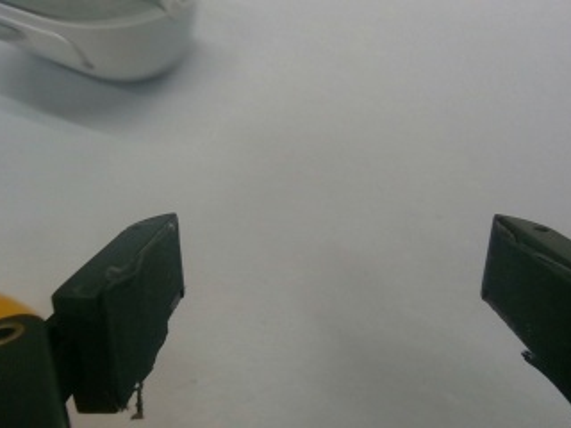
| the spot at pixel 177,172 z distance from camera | 196 mm |
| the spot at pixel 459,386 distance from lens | 138 mm |
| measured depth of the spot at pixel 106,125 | 216 mm |
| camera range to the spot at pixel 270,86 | 228 mm |
